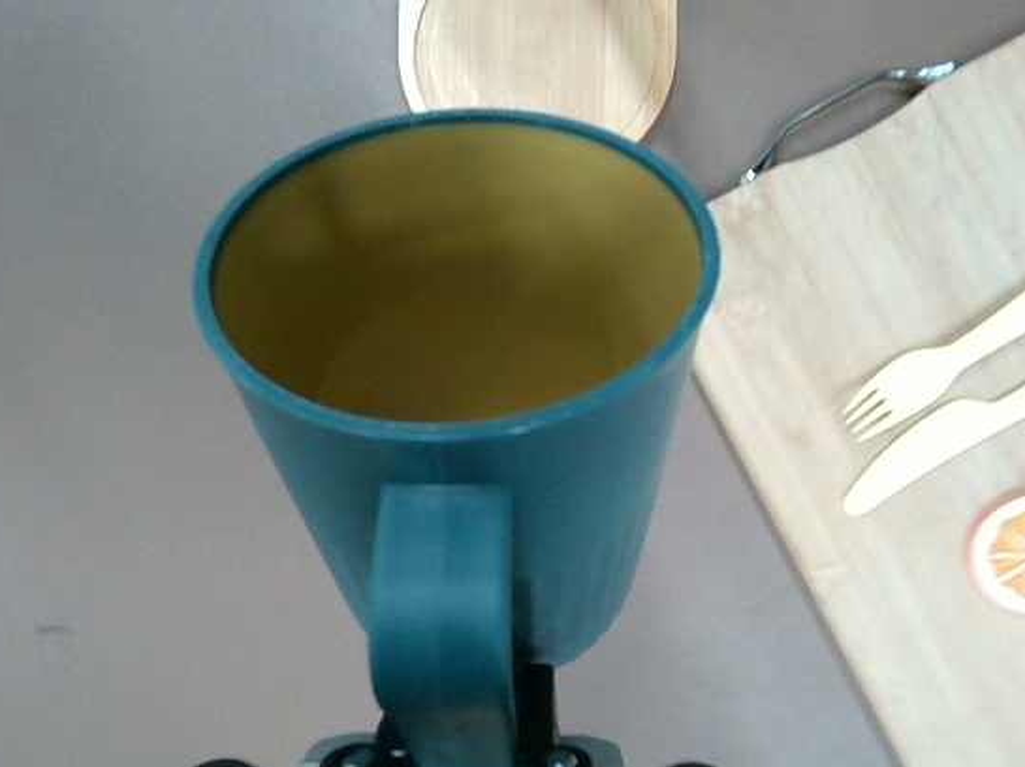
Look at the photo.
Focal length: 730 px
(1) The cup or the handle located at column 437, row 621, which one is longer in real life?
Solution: cup
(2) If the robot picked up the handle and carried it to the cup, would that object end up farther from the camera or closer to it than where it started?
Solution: farther
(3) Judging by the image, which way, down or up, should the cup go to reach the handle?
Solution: down
